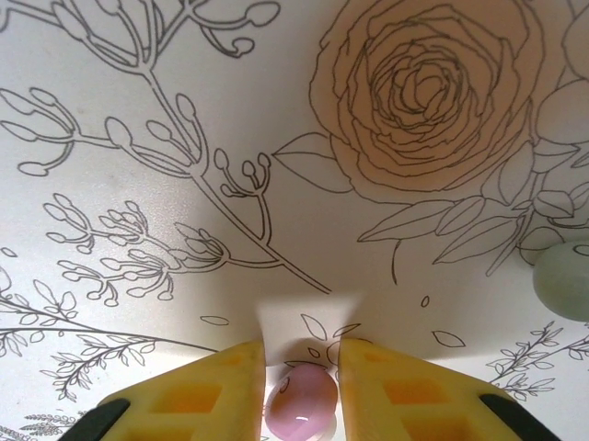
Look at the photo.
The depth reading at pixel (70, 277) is 8 cm.
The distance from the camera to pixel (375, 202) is 7 cm.
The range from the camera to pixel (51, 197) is 7 cm.
